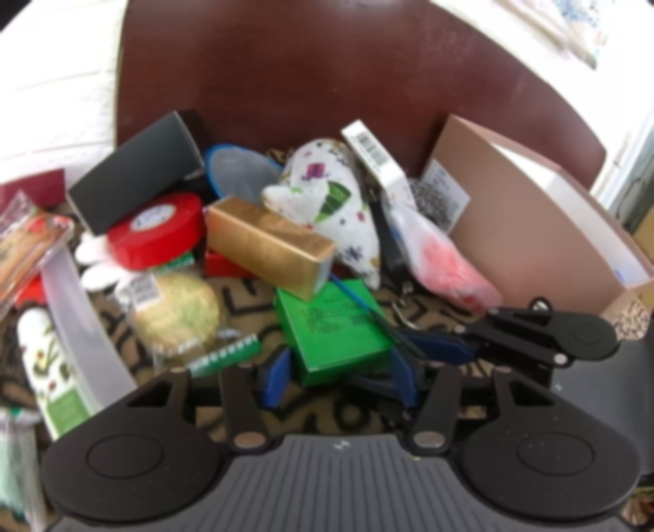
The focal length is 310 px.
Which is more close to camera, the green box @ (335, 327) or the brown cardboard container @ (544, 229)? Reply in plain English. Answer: The green box.
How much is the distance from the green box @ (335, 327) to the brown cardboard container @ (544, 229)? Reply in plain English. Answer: I'd say 8in.
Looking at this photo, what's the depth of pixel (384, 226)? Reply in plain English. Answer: 9in or so.
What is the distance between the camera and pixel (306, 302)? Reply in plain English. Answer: Pixel (306, 302) sits about 7in away.
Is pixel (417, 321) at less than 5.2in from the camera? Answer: No
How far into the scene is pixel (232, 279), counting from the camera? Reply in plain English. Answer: About 8in.
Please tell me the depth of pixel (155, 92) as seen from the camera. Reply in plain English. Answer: Its depth is about 8in.
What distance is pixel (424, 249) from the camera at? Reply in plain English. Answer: I'd estimate 8in.
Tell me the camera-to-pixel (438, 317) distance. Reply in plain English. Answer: About 9in from the camera.
